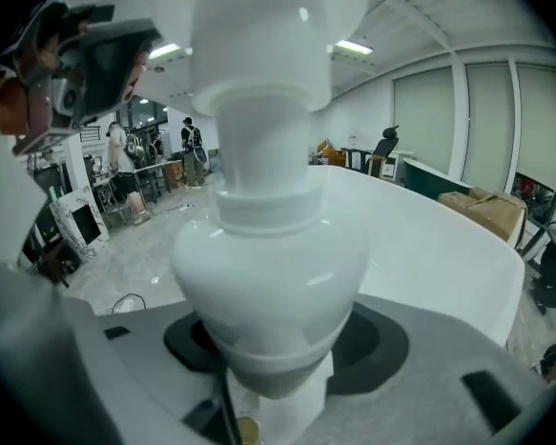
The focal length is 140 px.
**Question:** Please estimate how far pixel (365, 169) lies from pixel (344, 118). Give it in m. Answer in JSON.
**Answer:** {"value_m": 4.1}

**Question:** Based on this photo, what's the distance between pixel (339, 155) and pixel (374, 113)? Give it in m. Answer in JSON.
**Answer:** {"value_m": 1.7}

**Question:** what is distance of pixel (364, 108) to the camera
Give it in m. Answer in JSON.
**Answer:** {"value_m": 3.1}

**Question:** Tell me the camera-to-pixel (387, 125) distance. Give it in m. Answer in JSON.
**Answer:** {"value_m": 2.6}

